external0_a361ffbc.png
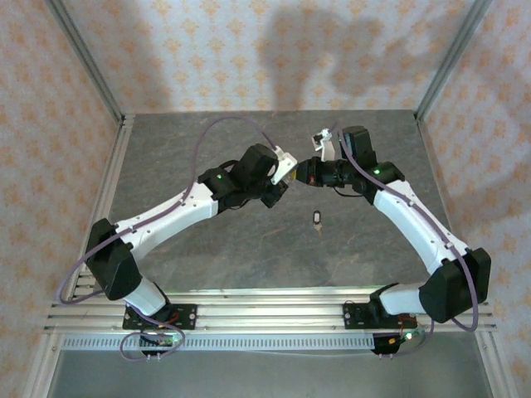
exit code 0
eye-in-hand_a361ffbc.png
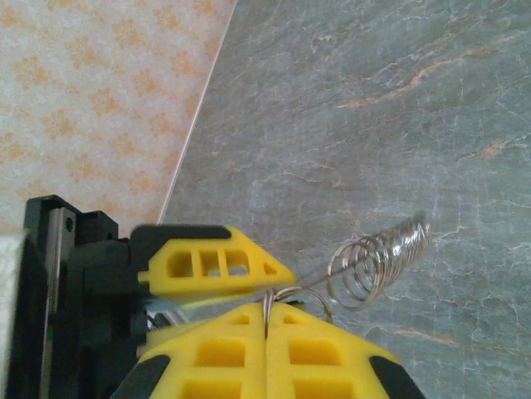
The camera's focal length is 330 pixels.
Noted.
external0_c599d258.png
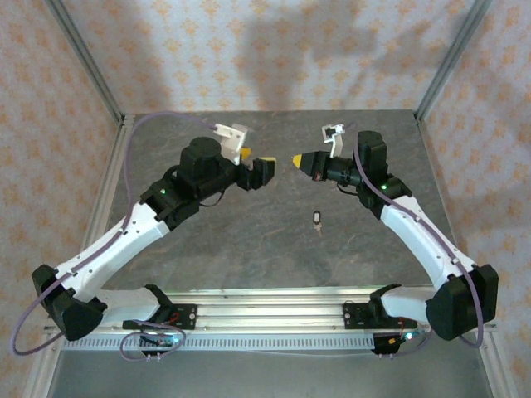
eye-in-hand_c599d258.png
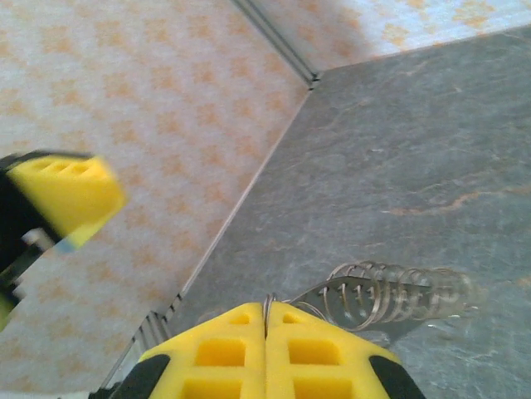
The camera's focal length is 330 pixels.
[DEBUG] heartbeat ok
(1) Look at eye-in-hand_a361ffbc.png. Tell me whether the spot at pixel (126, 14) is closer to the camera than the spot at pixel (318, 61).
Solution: No
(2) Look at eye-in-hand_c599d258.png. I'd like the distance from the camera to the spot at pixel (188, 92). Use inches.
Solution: 28.8 inches
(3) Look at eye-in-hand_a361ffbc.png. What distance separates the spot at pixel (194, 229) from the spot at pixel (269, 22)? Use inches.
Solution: 21.3 inches
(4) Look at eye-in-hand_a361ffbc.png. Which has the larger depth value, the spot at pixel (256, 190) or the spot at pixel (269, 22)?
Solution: The spot at pixel (269, 22)
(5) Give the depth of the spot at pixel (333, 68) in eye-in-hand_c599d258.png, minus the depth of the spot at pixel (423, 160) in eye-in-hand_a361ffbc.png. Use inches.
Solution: 17.8 inches
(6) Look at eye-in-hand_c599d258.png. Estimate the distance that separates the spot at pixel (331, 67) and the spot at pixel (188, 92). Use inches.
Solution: 13.9 inches
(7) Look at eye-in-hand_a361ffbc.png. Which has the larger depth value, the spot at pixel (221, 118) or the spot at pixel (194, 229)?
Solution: The spot at pixel (221, 118)
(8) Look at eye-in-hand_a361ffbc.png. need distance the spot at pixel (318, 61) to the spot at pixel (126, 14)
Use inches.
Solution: 16.7 inches
